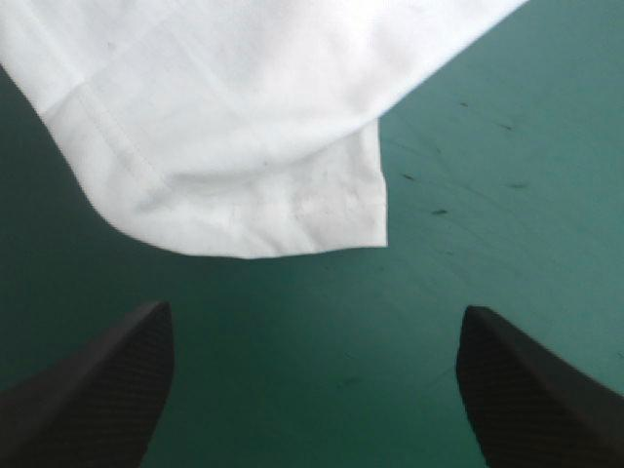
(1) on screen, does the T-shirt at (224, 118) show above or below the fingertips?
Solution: above
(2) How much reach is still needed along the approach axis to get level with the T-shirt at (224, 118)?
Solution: 6.7 centimeters
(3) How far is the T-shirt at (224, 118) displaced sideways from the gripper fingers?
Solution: 3.2 centimeters to the left
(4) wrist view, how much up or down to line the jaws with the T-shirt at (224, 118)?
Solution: 4.4 centimeters up
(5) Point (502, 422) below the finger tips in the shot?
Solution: yes
